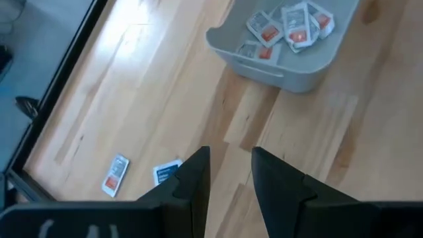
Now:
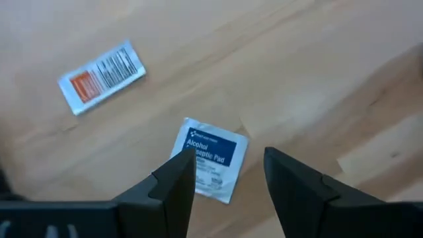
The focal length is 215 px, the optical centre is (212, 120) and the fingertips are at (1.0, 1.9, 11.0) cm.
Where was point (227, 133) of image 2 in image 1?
[172, 162]
